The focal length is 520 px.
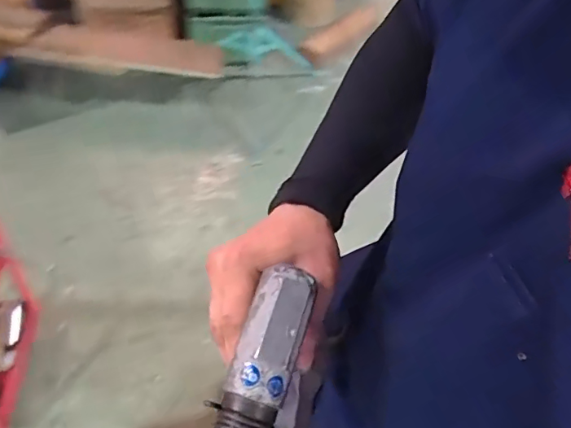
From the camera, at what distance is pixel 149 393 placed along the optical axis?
1380 millimetres

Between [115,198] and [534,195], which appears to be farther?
[115,198]

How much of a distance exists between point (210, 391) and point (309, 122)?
3.868 ft

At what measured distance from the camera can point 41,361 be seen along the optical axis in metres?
1.395

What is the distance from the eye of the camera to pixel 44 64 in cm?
195.0

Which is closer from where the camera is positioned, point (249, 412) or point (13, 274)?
point (249, 412)

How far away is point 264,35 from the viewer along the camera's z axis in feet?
7.260

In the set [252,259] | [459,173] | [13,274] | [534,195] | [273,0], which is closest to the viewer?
[534,195]

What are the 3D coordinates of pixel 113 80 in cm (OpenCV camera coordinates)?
(-67.7, -52.4, 202.5)

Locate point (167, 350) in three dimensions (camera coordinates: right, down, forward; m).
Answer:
(-0.331, 0.382, 1.442)

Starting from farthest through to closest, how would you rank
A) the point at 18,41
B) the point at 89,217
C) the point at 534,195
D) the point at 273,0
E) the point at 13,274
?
the point at 273,0 > the point at 18,41 > the point at 89,217 > the point at 13,274 > the point at 534,195

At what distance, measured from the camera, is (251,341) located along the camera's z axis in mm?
303

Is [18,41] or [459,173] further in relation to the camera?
[18,41]

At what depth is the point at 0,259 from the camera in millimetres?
1146

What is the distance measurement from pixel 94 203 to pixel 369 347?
155.1cm

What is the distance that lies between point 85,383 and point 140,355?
0.156m

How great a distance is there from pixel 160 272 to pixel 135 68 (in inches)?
35.10

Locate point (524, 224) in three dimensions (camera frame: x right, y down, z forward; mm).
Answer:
(107, 5, 234)

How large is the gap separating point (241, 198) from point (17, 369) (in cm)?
84.4

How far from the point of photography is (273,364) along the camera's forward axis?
297 millimetres

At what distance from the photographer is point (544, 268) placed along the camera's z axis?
226 mm

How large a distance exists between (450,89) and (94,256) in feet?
5.113

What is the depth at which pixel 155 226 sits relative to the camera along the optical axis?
5.774 feet
